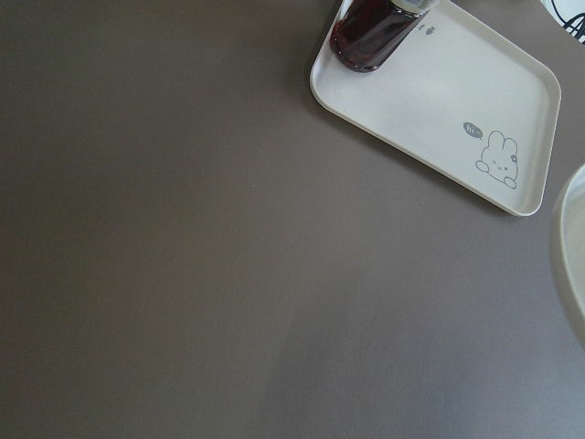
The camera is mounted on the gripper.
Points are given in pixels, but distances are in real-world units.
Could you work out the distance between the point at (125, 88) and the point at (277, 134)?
14.3 cm

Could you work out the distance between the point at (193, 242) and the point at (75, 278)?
9.5 cm

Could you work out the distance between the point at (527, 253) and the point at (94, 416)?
46.1 cm

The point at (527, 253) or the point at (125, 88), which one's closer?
The point at (125, 88)

